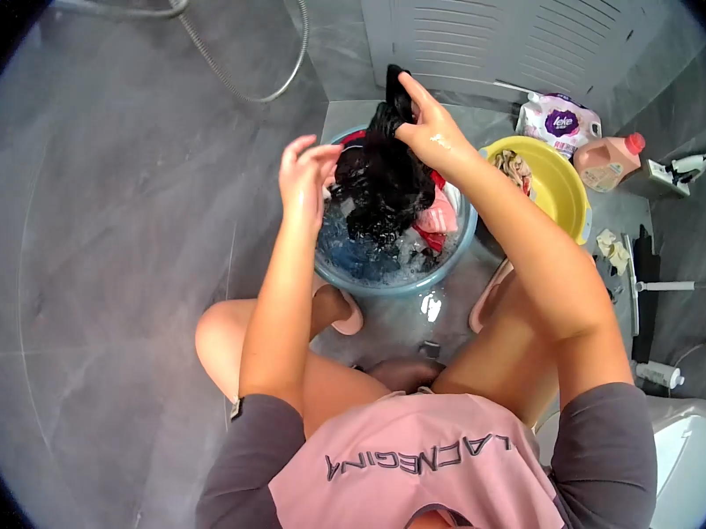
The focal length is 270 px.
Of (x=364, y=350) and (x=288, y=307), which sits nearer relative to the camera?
(x=288, y=307)

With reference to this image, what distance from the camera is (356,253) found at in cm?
66.7

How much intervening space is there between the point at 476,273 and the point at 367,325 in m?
0.352

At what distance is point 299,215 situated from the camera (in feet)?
1.142

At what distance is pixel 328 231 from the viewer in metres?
0.686

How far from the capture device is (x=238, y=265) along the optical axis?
0.514 m

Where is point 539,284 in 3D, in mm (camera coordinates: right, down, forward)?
(190, 19, 231)

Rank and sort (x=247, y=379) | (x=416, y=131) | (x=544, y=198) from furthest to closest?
1. (x=544, y=198)
2. (x=247, y=379)
3. (x=416, y=131)

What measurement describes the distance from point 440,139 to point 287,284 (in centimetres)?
24.8

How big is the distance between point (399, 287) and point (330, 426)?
410 millimetres

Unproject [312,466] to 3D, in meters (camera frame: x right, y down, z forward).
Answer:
(-0.042, 0.194, 0.207)

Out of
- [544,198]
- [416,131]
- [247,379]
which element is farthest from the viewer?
[544,198]

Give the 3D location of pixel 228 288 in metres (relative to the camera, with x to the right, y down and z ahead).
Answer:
(-0.239, 0.044, 0.481)

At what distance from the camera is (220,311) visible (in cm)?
37.6

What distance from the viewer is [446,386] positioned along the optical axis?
16.36 inches

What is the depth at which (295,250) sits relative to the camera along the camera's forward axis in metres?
0.345

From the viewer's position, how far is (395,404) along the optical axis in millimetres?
321

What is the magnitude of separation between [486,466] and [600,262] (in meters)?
0.899

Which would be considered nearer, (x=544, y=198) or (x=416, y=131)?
(x=416, y=131)

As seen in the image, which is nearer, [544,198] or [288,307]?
[288,307]

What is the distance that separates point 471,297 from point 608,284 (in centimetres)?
51.3

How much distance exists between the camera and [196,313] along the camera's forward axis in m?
0.393

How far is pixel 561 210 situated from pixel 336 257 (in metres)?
0.705
